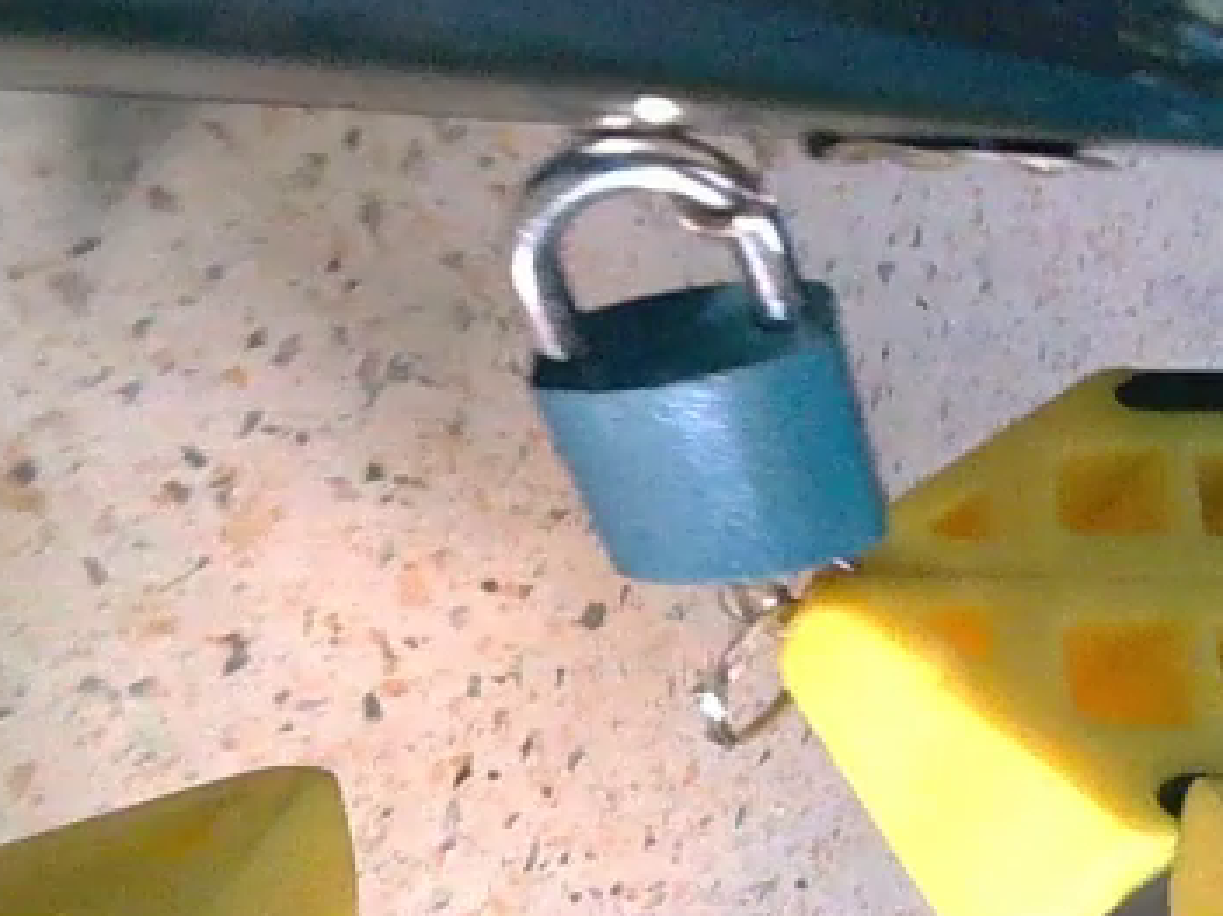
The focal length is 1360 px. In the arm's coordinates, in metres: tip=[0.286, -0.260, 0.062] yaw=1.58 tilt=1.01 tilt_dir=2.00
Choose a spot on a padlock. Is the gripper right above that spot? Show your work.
Padlock: pixel (698, 409)
Where the gripper would land: (292, 683)
Error right in the picture ≈ 0.007 m
Error up in the picture ≈ 0.028 m
Picture right, in the arm's axes = (cos(yaw), sin(yaw)) = (cos(1.58), sin(1.58)) = (-0.009, 1.000)
Picture up, in the arm's axes = (-sin(yaw), cos(yaw)) = (-1.000, -0.009)
Move = error right × picture right + error up × picture up = 0.007 × (-0.009, 1.000) + 0.028 × (-1.000, -0.009) = (-0.028, 0.007) m
Goal = tip + move = (0.286, -0.260) + (-0.028, 0.007) = (0.258, -0.253) m
Distance to move = √((-0.028)² + 0.007²) = 0.029 m
Lined up (within 0.02 m)? 0.029 ≥ 0.02, so no
